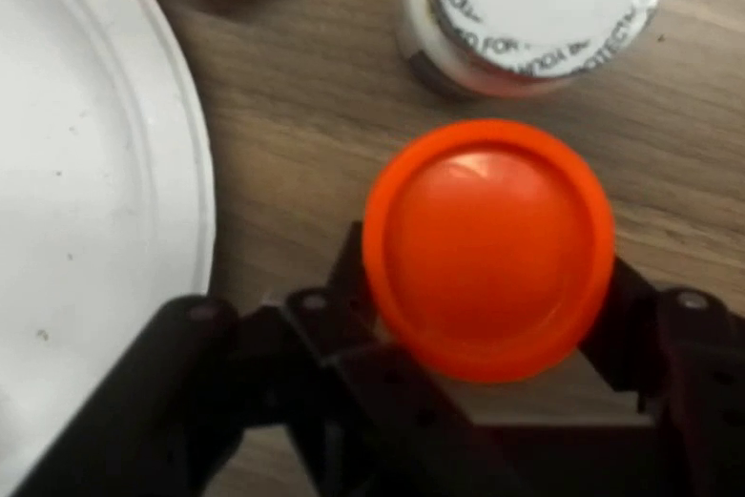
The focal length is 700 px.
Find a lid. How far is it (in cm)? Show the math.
Pixel: (489, 225)
Edge pixels: (488, 120), (488, 381)
Apparent span = 381 - 120 = 261 px
True span: about 5.5 cm
Depth = focal length * true span / apparent span = 700 * 5.5 / 261 = 14.8 cm
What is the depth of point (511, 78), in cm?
12.7
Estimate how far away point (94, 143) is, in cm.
20.8
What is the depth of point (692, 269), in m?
0.208
